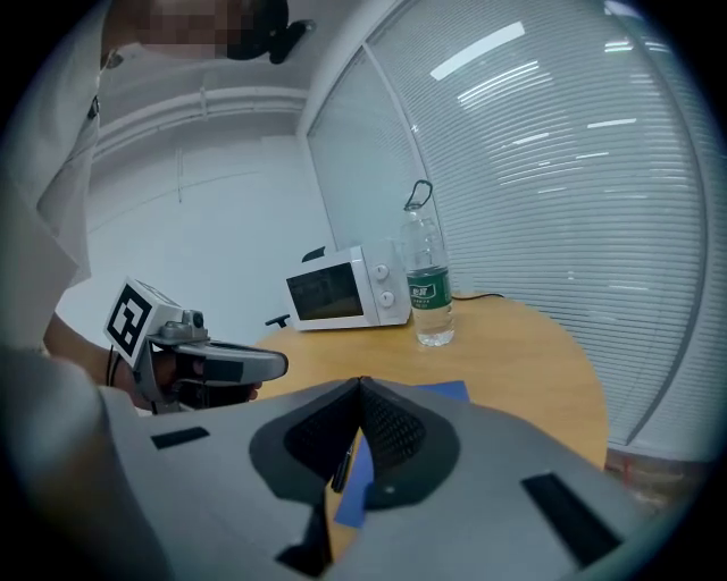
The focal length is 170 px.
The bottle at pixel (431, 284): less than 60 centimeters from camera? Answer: yes
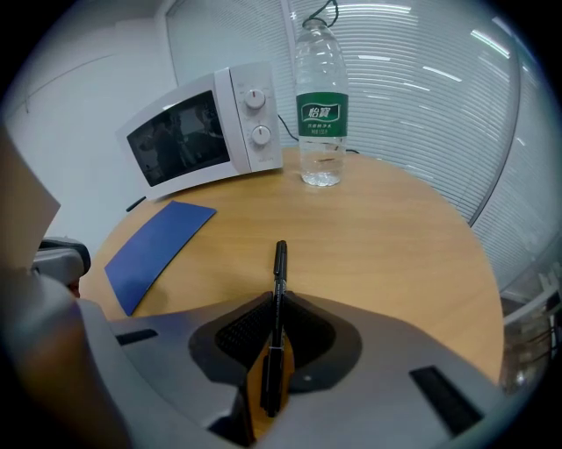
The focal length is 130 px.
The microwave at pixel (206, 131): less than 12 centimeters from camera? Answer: no
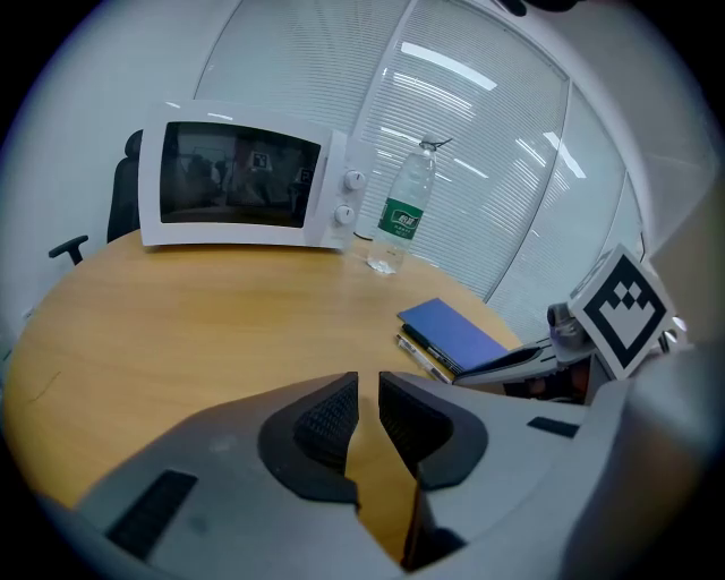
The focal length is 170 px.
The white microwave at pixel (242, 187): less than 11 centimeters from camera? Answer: no
